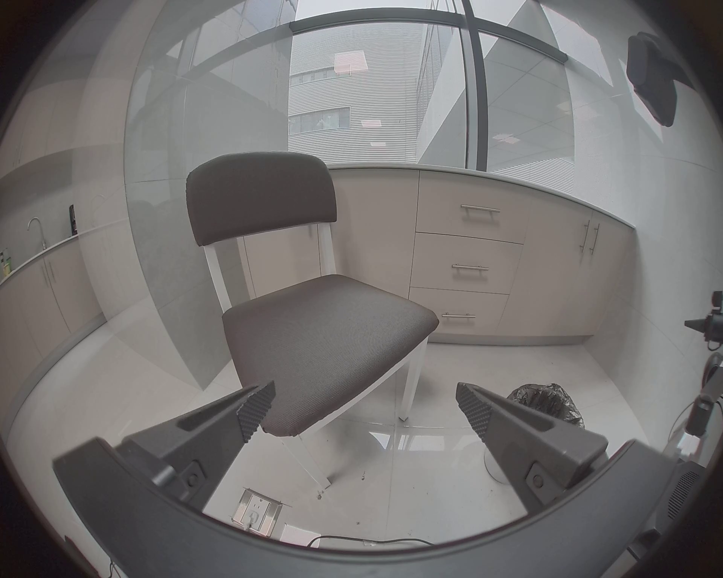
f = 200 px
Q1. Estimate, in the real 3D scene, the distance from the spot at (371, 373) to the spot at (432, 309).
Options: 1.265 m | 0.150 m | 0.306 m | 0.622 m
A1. 0.622 m

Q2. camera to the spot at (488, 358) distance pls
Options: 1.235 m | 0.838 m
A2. 0.838 m

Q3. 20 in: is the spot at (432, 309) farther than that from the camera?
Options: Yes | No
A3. Yes

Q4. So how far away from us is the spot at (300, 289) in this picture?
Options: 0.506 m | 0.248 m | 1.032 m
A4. 0.506 m

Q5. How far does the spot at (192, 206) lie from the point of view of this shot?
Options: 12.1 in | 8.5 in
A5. 12.1 in

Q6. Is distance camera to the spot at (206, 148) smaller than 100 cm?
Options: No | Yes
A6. Yes

